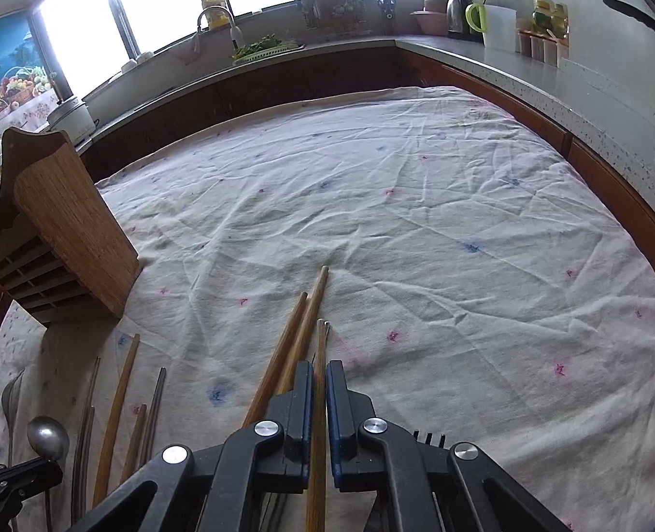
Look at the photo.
Q: How much distance separates the camera from the spot at (166, 141)?
(1) 72.8 centimeters (2) 111.7 centimeters
A: 2
Q: Do you think the spot at (106, 140) or the spot at (348, 368) is closer to the camera?
(1) the spot at (348, 368) (2) the spot at (106, 140)
A: 1
Q: Can you see whether the spot at (392, 139) or the spot at (322, 84) is farther from the camera?
(1) the spot at (392, 139) (2) the spot at (322, 84)
A: 2
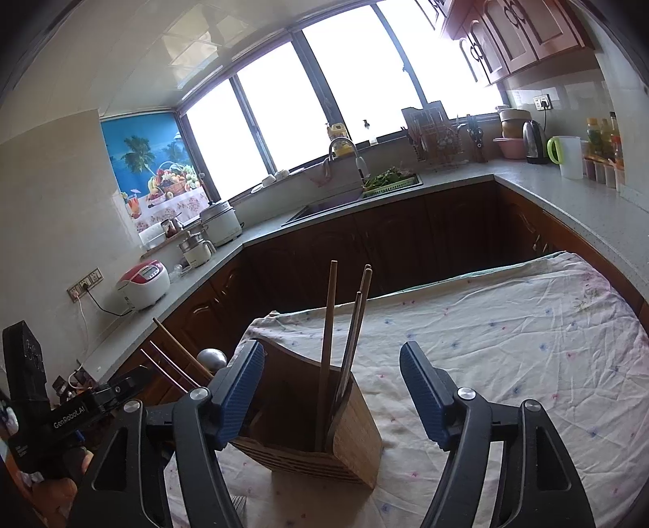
Q: How much distance separates the camera from the spot at (233, 117)?
(1) 95.8 centimeters (2) 174.7 centimeters
A: 2
Q: Do you think the spot at (418, 388) or the spot at (231, 115) is closer to the camera?
(1) the spot at (231, 115) (2) the spot at (418, 388)
A: 2
Q: Can you see whether the spot at (542, 298) or the spot at (198, 291) is farther from the camera?
(1) the spot at (198, 291) (2) the spot at (542, 298)
A: 1
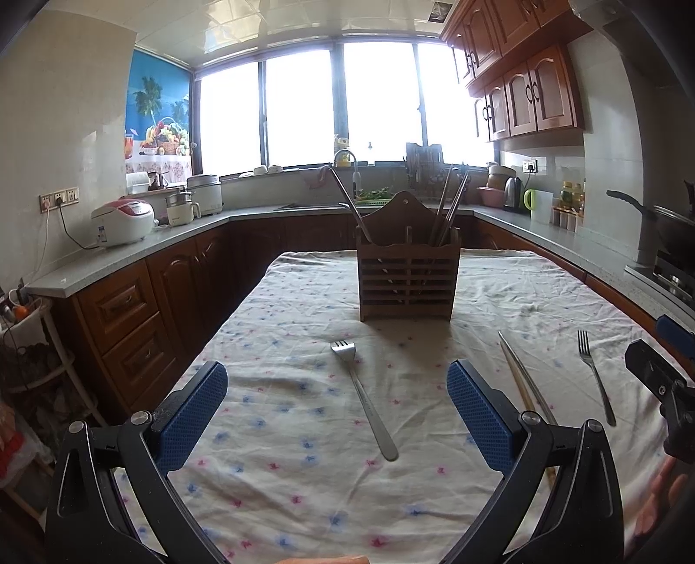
Q: How much distance separates the camera from the spot at (388, 463)?
(1) 9.7 centimeters (2) 31.9 centimeters (3) 5.4 centimeters (4) 17.6 centimeters
A: 4
Q: Do you think the spot at (378, 384) or the spot at (511, 109) is closer to the camera?
(1) the spot at (511, 109) (2) the spot at (378, 384)
A: 2
Q: Can you see whether the spot at (218, 270) or the spot at (203, 166) is farther from the camera?
(1) the spot at (203, 166) (2) the spot at (218, 270)
A: 1
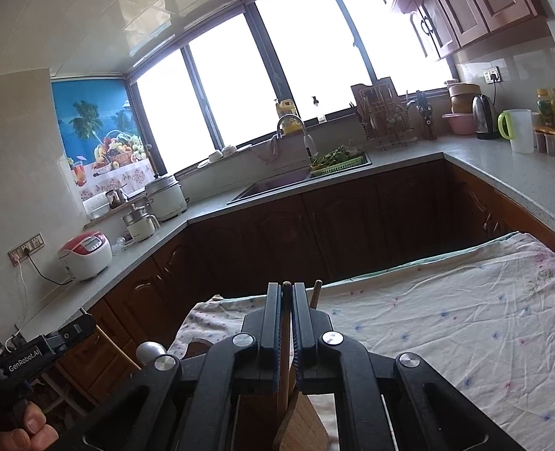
Q: How much distance separates the camera from the spot at (316, 12)?
(1) 68.8 centimeters (2) 536.4 centimeters (3) 136.4 centimeters (4) 270.5 centimeters
A: 3
Q: Do you think the spot at (209, 204) or the spot at (156, 158) is closer to the camera?
(1) the spot at (209, 204) (2) the spot at (156, 158)
A: 1
Q: Can you see whether the spot at (187, 133) or the spot at (399, 194) is farther from the camera?
(1) the spot at (399, 194) (2) the spot at (187, 133)
A: 2
